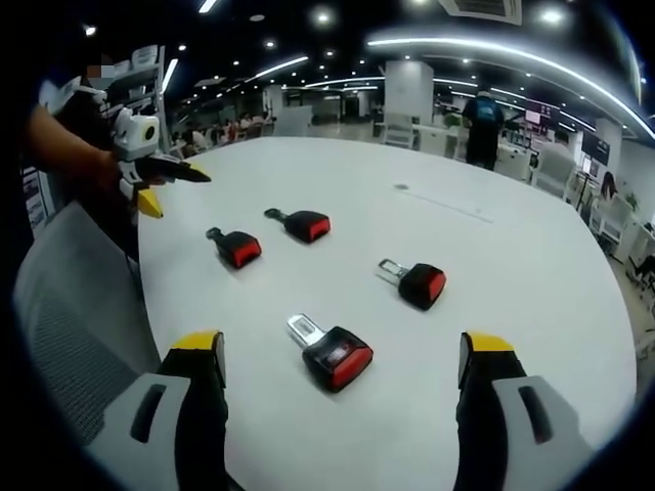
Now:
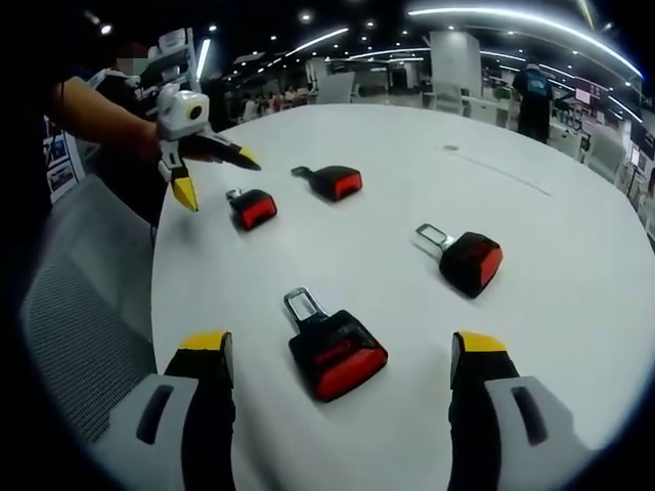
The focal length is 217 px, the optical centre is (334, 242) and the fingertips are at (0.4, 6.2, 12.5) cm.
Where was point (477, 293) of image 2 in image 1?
[428, 306]
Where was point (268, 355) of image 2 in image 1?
[284, 366]
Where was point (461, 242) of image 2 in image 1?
[413, 271]
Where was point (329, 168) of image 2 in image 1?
[300, 212]
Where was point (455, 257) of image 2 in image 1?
[410, 282]
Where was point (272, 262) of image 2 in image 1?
[267, 295]
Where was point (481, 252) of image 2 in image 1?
[429, 277]
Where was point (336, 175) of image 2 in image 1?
[309, 220]
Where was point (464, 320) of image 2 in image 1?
[420, 326]
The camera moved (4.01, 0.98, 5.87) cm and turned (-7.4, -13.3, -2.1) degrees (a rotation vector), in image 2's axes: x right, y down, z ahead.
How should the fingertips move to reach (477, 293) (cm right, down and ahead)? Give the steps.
Match in image 1: (428, 306)
Lens distortion: too large to triangulate
Depth ~ 14.3 cm
Right of the camera ~ 11.5 cm
Down from the camera ~ 4.1 cm
From the fingertips = (right, down, depth) - fingertips = (11.5, 4.1, 14.3) - (0.4, 6.2, 12.5) = (11.1, -2.1, 1.8) cm
Between the fingers? no
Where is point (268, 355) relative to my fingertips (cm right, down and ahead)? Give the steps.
Match in image 1: (284, 366)
Lens distortion: noticeable, but triangulation still works here
Corrected for the turn = (284, 366) rotated by (7.4, 13.3, 2.1) degrees = (333, 328)
Parallax in x = 333 - 268 = 65 px
Pixels from centre = 333 - 334 = -1 px
Depth = (focal length * move right - pixels from centre * move ahead) / parallax = (217 * 4.01 - (-1) * 5.87) / 65 = (870.17 - (-5.87)) / 65 = 876.04 / 65 = 13.5 cm
Right of the camera ~ -4.7 cm
Down from the camera ~ 8.1 cm
From the fingertips = (right, down, depth) - fingertips = (-4.7, 8.1, 13.5) - (0.4, 6.2, 12.5) = (-5.1, 1.9, 1.0) cm
Between the fingers? no
